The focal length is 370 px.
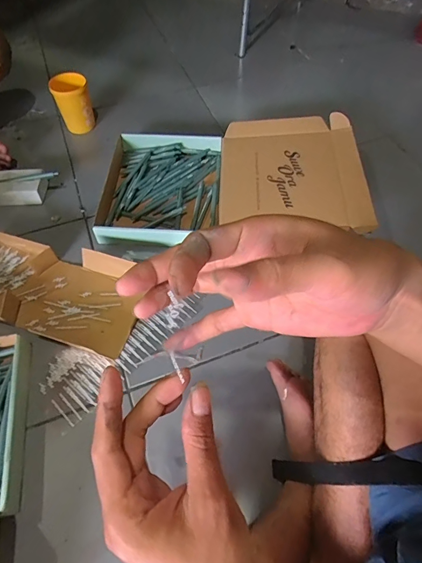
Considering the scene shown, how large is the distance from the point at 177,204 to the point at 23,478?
56.2 centimetres

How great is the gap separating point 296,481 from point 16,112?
1.096 metres

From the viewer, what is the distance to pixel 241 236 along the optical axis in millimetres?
213

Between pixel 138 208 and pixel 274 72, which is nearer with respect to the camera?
pixel 138 208

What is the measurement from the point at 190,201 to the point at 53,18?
3.723 feet

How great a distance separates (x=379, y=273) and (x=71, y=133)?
0.968 m

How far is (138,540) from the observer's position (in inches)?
8.12

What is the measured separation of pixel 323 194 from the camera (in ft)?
2.500

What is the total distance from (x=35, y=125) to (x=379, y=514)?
1.084 meters

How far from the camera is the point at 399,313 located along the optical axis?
9.47 inches

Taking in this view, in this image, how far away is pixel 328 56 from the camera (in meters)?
1.097

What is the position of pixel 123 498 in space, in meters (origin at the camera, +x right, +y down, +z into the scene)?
(-0.048, 0.120, 0.214)

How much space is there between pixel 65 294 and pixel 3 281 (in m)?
0.129

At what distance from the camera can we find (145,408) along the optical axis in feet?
0.808

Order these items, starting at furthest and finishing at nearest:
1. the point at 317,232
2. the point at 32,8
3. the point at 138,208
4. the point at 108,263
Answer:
the point at 32,8 > the point at 138,208 > the point at 108,263 > the point at 317,232

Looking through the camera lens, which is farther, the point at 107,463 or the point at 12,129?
the point at 12,129

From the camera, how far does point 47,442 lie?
0.590 meters

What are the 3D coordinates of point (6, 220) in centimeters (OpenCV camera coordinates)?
(-45.4, -13.7, 83.3)

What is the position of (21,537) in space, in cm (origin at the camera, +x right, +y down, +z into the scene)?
(-25.6, 34.4, 52.6)

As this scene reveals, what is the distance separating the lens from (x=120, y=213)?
0.814 m

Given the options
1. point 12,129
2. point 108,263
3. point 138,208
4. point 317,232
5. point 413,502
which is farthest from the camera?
point 12,129

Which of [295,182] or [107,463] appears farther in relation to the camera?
[295,182]

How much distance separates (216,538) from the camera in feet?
0.702
